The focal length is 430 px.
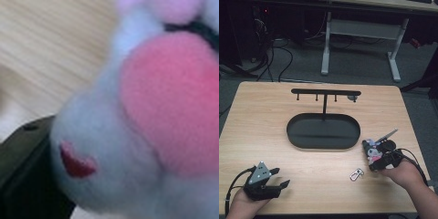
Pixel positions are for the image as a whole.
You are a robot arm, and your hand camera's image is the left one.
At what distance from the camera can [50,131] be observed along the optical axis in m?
0.09

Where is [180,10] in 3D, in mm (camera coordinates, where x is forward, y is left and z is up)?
(73, -12, 17)

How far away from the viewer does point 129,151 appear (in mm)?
73

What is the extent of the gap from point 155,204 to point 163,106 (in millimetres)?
18

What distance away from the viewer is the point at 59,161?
84mm

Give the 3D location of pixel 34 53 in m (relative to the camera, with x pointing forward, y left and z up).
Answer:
(0.134, 0.021, 0.016)

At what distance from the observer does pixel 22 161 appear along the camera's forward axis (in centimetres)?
7.9

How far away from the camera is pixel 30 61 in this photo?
134 millimetres

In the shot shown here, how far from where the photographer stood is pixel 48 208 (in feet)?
0.28

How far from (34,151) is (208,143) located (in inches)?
1.27

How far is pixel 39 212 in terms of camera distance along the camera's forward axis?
0.08 metres

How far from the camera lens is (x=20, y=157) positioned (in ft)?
0.27

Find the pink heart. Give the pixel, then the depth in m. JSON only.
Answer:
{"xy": [204, 104], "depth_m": 0.077}

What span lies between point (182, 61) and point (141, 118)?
0.01m
